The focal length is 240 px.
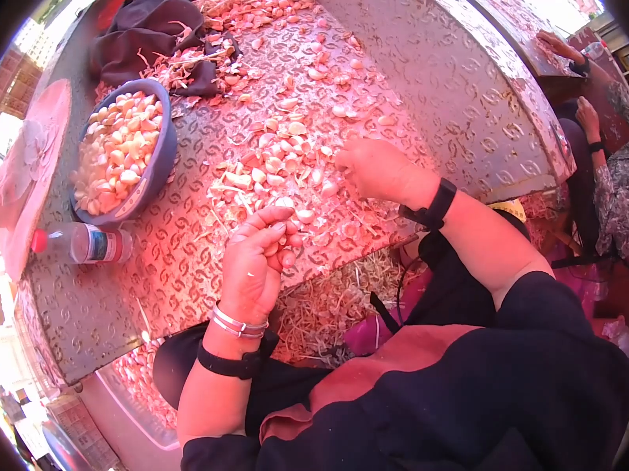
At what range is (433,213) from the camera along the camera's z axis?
261 millimetres

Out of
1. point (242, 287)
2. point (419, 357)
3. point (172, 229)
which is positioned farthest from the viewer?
point (172, 229)

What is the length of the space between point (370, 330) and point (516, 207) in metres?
0.492

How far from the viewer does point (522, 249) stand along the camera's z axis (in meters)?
0.206

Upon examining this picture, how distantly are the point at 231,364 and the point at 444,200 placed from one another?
30.0 cm

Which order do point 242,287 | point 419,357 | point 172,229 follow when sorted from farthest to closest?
point 172,229, point 419,357, point 242,287

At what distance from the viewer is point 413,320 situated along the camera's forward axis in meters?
0.407

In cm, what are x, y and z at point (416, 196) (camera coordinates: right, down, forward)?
(11.9, -4.6, 26.5)

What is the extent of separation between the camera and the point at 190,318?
1.211ft

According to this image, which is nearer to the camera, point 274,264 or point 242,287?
point 242,287

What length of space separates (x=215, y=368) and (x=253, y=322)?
70 millimetres

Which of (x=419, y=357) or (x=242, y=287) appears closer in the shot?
(x=242, y=287)

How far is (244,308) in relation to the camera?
0.749ft

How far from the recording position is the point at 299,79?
0.394m

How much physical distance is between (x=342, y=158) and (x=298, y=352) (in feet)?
2.059

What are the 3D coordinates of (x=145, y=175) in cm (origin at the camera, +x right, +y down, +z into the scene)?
(-24.4, -9.0, 28.1)

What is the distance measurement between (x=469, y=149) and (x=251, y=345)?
38.4 centimetres

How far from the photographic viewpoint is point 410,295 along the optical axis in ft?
2.228

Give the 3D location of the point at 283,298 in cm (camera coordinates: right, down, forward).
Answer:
(-9.1, 18.6, 69.7)

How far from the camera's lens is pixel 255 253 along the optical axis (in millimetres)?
234

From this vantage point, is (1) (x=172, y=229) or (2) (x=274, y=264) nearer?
(2) (x=274, y=264)

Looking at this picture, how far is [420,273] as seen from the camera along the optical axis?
0.709 metres

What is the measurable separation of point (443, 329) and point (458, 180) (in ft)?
0.789
